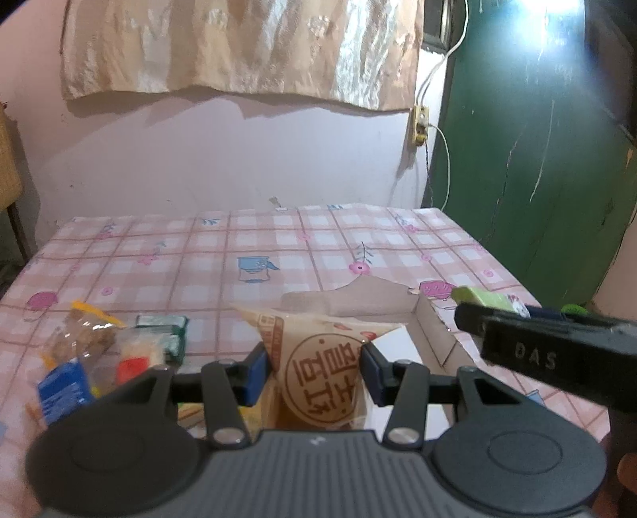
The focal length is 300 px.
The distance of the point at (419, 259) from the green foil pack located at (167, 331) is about 379 mm.
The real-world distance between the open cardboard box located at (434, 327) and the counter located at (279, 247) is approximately 258 mm.
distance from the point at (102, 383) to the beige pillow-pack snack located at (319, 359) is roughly 239 mm
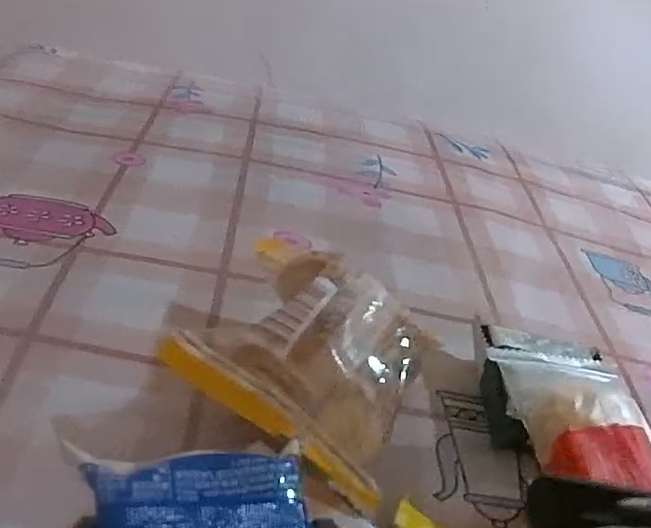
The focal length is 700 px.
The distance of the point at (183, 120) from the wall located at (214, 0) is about 560 mm.
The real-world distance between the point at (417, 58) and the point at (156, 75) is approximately 569 mm.
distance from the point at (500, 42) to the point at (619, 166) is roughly 302 mm
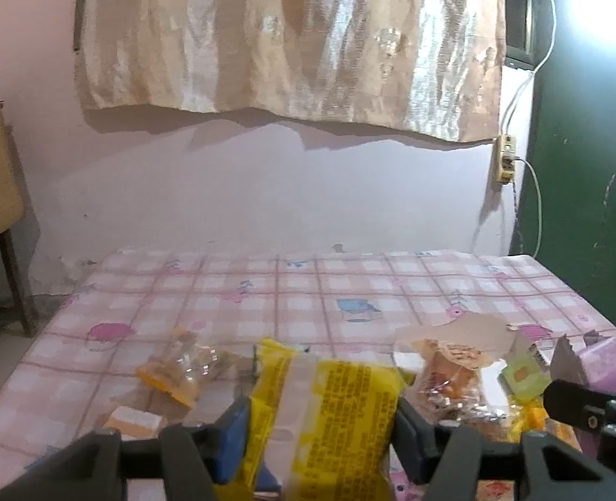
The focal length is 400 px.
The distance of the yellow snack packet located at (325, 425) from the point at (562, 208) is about 1137 mm.
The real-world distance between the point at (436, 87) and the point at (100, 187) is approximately 1021 mm.
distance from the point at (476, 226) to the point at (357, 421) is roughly 1262 mm
